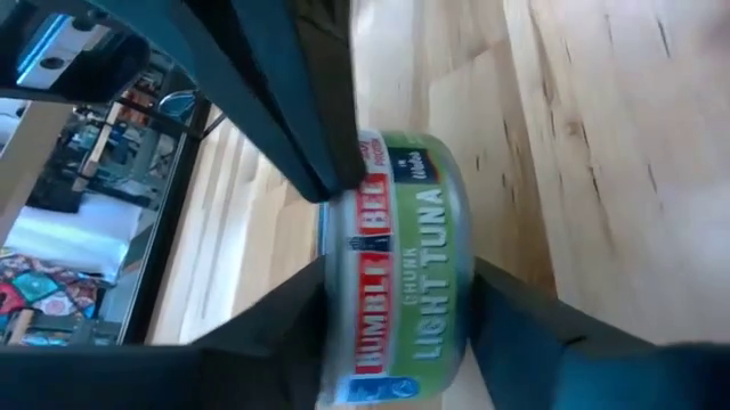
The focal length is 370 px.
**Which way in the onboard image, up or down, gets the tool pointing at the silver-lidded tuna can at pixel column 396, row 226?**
Shift up, then it points at the silver-lidded tuna can at pixel column 396, row 226.

